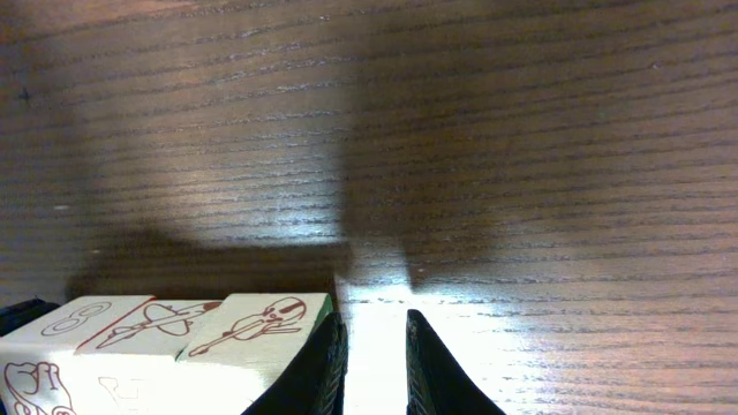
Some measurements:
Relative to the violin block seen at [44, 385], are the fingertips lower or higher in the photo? Higher
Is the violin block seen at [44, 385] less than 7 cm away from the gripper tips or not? No
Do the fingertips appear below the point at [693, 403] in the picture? No
